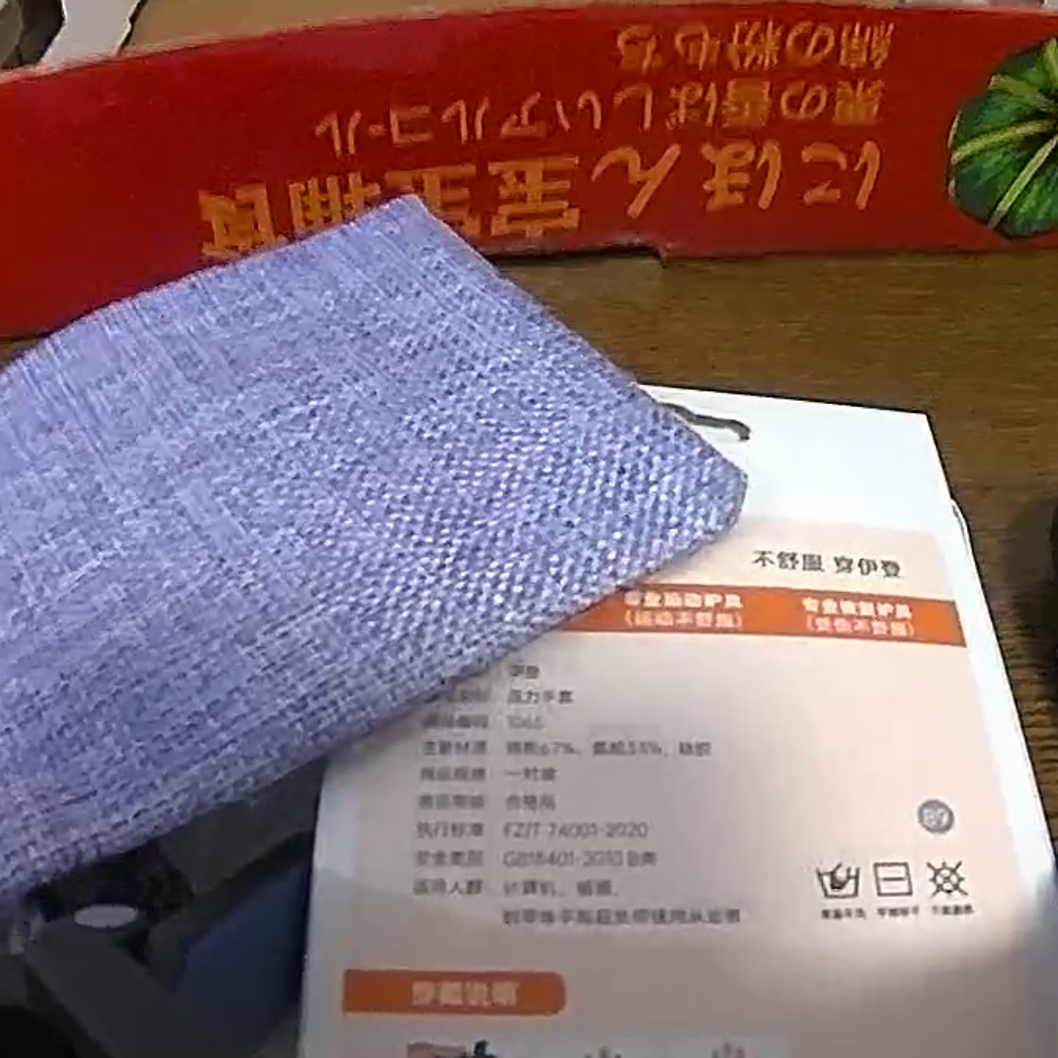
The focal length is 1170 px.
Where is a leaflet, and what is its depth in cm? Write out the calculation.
Position in the image: (698, 773)
Endpoints: (332, 765), (1039, 801)
Span in the image = sqrt((1039 - 332)**2 + (801 - 765)**2) = 708 px
True span ~ 9.0 cm
Distance from the camera = focal length * true span / span in the image = 1170 * 9.0 / 708 = 14.9 cm
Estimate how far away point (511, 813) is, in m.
0.136
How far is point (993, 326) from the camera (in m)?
0.264
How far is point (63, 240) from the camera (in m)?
0.225
